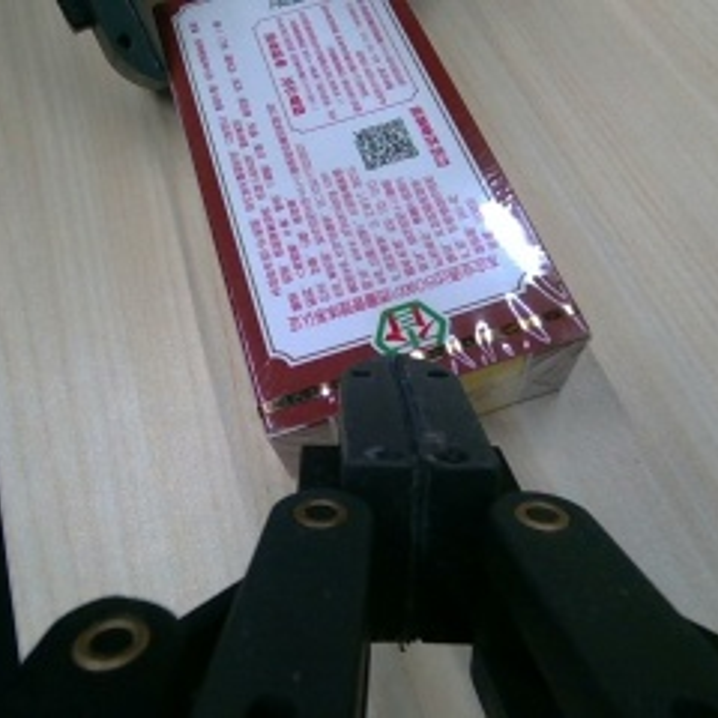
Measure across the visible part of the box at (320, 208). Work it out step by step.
True span ≈ 5.8 cm
Endpoints: (212, 238), (495, 161)
Span in the image = √((495 - 212)² + (238 - 161)²) = 293 px
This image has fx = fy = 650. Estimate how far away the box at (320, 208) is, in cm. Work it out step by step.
Distance from the camera = focal length × true span / span in the image = 650 × 5.8 / 293 = 12.9 cm
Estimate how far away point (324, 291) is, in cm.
12.0
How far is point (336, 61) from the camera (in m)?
0.145
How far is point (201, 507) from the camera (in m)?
0.131
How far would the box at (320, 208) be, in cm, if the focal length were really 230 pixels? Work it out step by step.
Distance from the camera = focal length × true span / span in the image = 230 × 5.8 / 293 = 4.6 cm
